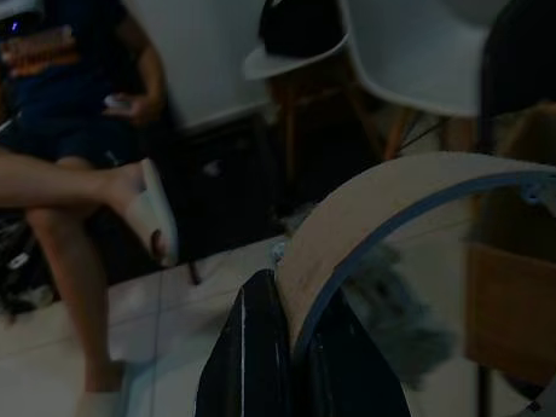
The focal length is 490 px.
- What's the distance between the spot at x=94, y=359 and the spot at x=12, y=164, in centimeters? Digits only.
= 43.9
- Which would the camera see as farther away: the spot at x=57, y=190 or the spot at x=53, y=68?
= spot at x=53, y=68
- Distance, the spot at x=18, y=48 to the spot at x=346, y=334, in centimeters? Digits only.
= 129.1
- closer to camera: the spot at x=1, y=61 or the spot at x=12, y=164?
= spot at x=12, y=164
